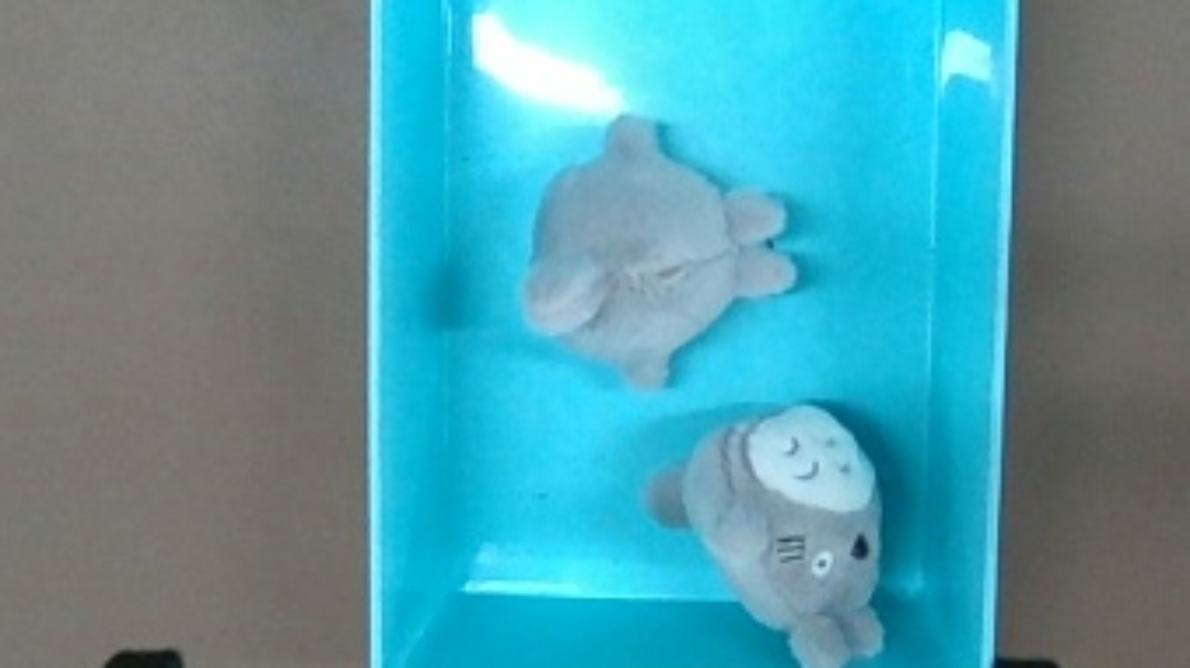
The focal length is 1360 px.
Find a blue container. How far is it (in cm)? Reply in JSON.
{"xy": [813, 36], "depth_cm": 60.6}
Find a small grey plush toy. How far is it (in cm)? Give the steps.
Position in the image: (782, 491)
Edges: (714, 435), (873, 597)
Apparent span = √((873 − 714)² + (597 − 435)²) = 227 px
Actual span ≈ 9.4 cm
Depth = focal length × actual span / apparent span = 1360 × 9.4 / 227 = 56.3 cm
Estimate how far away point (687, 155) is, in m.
0.610
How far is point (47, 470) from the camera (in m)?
0.623
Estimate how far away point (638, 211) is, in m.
0.545
